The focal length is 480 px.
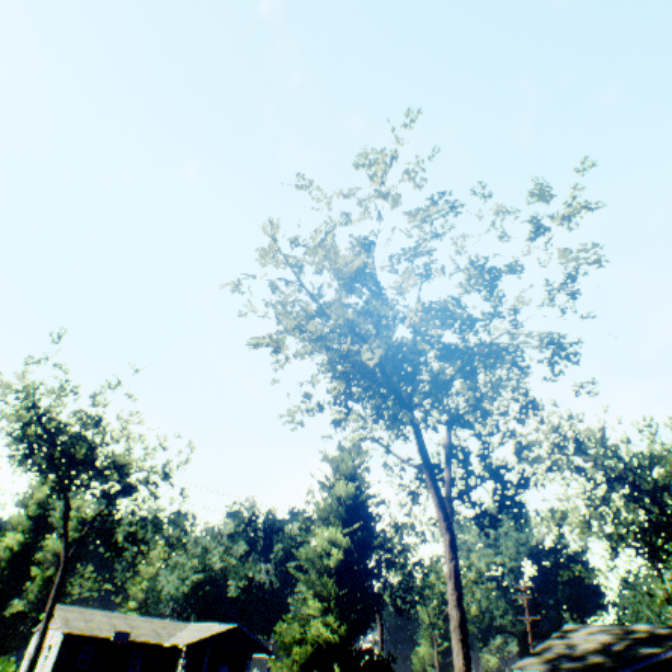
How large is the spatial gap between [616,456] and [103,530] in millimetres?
40121

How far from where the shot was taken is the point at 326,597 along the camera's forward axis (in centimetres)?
2884

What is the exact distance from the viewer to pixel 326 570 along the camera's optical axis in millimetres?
29781

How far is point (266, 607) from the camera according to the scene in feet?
233

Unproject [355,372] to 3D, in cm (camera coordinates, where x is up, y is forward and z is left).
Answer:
(-155, 2239, -94)

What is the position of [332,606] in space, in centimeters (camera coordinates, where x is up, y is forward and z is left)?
(-1444, 2763, 11)

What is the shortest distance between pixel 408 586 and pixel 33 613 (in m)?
57.5

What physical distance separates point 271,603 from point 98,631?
83.5 feet

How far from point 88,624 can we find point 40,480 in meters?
16.0

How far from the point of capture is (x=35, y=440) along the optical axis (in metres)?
39.0

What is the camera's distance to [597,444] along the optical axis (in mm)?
39712

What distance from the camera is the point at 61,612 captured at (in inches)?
2006

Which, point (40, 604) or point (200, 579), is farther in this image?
point (40, 604)

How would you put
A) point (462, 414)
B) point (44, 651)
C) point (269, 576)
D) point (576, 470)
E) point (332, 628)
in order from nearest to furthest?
point (462, 414), point (332, 628), point (576, 470), point (44, 651), point (269, 576)

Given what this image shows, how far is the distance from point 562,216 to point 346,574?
76.9ft

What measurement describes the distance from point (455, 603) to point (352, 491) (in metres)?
14.1

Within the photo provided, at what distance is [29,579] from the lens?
75.3 m

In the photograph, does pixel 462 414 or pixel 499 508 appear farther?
pixel 462 414

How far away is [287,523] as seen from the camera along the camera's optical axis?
263ft

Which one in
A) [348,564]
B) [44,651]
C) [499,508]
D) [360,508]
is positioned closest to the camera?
[499,508]

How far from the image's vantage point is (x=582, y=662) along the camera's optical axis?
22.1m

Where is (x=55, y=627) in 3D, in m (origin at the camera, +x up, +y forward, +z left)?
(-28.30, 50.83, 27.53)
